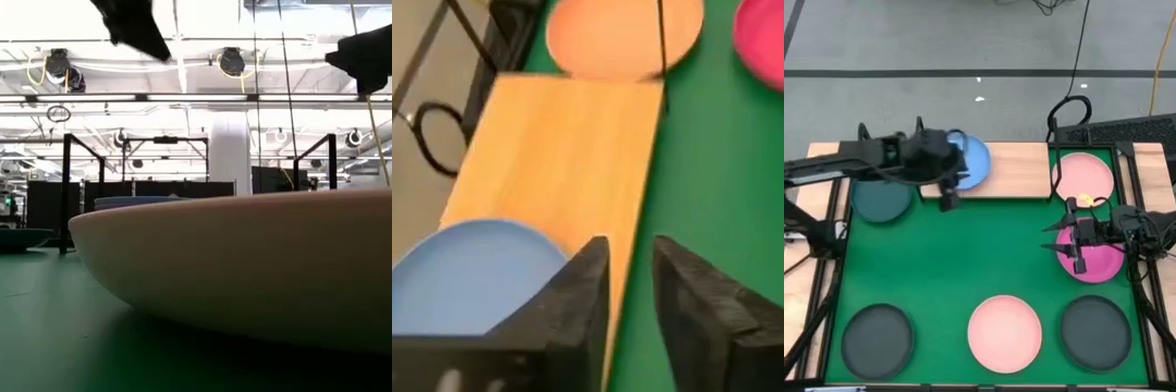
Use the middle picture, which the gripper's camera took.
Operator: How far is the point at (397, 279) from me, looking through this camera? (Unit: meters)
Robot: 0.338 meters
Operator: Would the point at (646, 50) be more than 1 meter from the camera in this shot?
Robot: no
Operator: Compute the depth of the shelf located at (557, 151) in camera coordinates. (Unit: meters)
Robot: 0.390 meters
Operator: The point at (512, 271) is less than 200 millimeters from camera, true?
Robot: no
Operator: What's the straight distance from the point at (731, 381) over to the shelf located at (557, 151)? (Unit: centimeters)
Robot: 34.4 centimeters
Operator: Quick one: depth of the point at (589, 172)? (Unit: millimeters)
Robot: 372 millimeters
